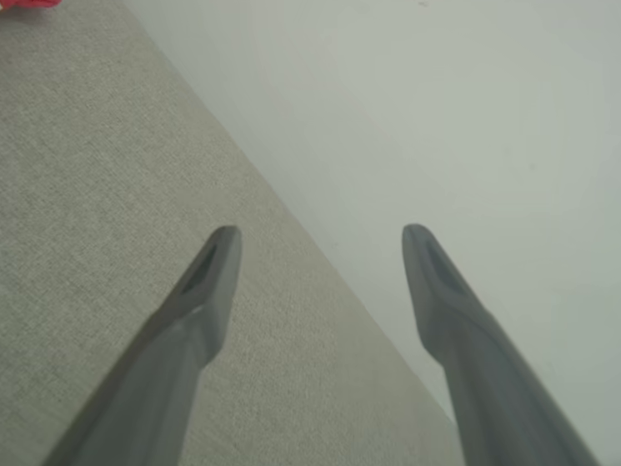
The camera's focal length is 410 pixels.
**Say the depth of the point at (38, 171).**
222 millimetres

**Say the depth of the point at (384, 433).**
413 millimetres

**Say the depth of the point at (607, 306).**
735 millimetres

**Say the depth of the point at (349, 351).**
430 millimetres

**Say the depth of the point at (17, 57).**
242 millimetres

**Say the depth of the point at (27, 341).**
184 millimetres

